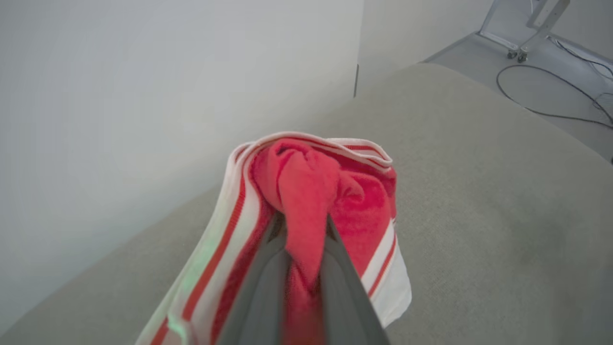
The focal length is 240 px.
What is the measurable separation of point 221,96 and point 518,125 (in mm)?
614

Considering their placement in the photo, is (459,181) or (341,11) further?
(341,11)

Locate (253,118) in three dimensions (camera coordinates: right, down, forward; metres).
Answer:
(-0.121, -0.112, 0.549)

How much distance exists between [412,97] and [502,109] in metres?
0.195

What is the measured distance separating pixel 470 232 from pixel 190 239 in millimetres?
419

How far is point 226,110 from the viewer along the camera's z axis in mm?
493

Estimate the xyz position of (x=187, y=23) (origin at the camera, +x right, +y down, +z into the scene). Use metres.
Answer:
(-0.178, -0.216, 0.344)

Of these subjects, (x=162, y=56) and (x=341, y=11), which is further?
(x=341, y=11)

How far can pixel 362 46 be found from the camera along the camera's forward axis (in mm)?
611

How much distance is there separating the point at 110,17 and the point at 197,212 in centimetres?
29.4

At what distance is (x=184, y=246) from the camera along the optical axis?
1.133 ft

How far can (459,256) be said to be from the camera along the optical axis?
323 millimetres

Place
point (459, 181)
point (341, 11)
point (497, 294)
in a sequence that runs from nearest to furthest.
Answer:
point (497, 294), point (459, 181), point (341, 11)

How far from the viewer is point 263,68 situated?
0.478 m

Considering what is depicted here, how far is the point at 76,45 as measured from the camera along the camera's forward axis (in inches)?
11.09

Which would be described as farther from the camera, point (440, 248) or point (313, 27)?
point (313, 27)

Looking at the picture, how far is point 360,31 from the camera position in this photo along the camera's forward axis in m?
0.573

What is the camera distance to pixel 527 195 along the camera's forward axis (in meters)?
0.376

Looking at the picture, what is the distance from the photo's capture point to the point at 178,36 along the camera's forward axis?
349 mm

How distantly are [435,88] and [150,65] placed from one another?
571mm

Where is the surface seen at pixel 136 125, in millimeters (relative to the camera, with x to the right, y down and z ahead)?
(-294, -71, 400)

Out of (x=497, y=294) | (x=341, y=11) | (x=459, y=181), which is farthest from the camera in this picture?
(x=341, y=11)

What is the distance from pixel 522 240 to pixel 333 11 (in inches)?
21.09
